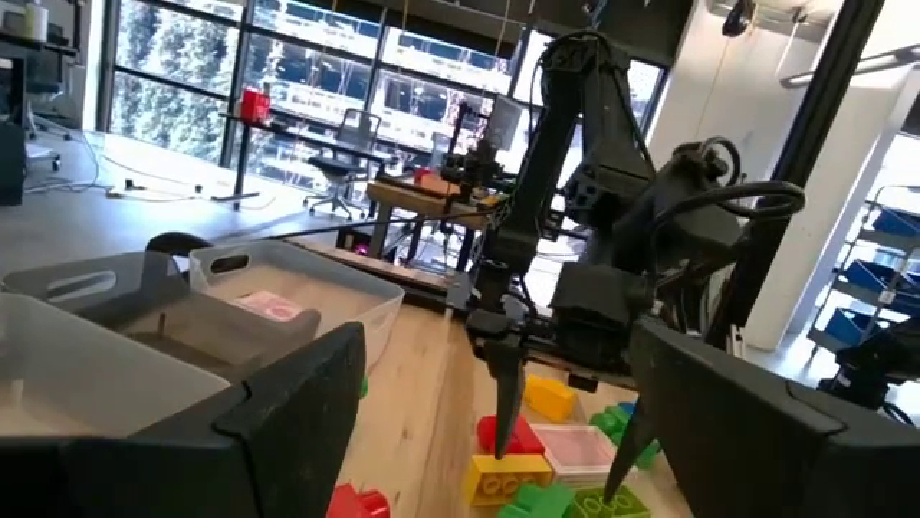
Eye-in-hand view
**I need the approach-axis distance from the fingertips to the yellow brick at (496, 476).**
Roughly 0.178 m.

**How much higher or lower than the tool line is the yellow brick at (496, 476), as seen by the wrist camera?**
Roughly 0.215 m down.

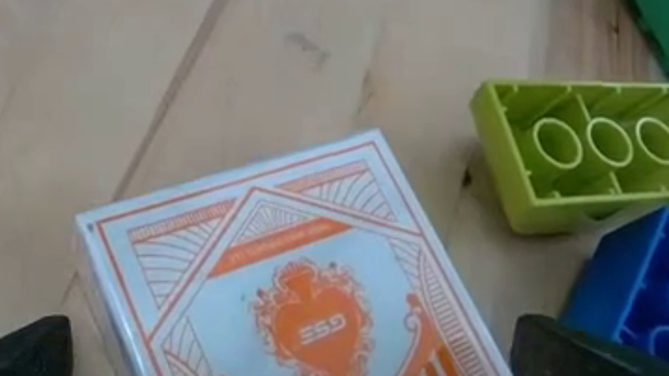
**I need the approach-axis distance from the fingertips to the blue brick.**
Roughly 0.021 m.

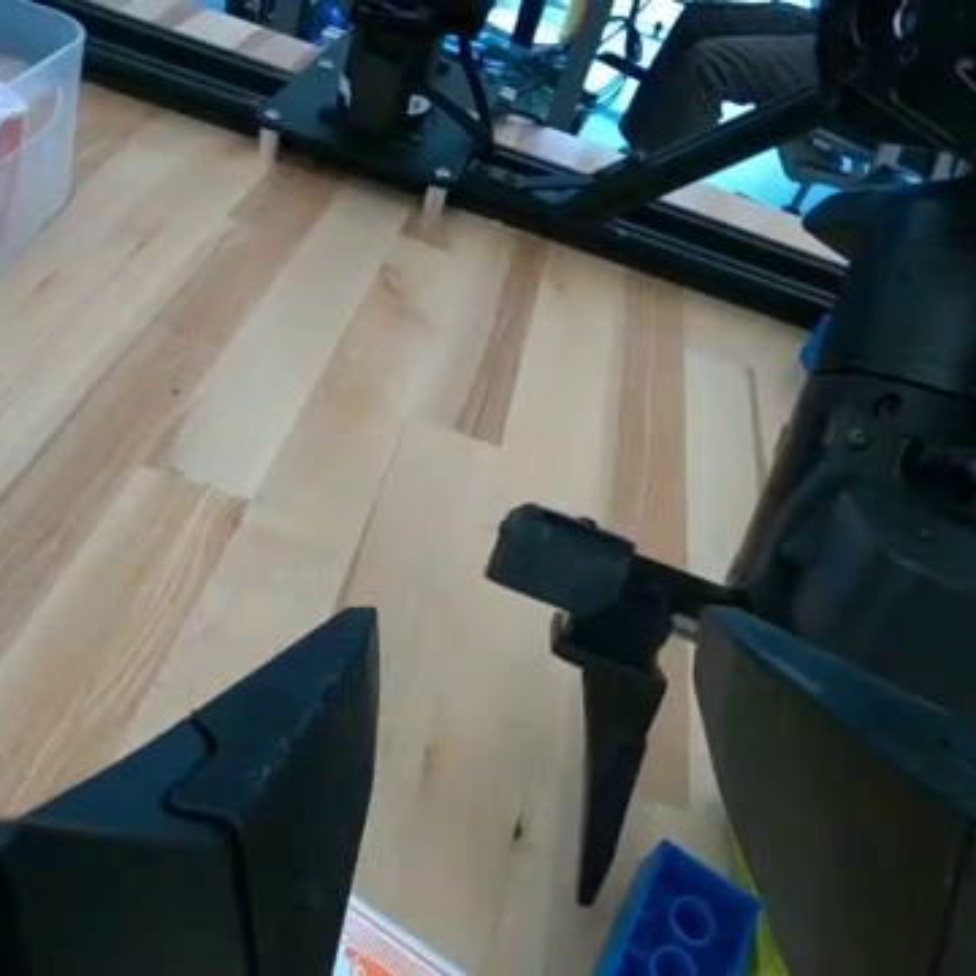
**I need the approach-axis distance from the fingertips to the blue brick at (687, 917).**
Roughly 0.093 m.

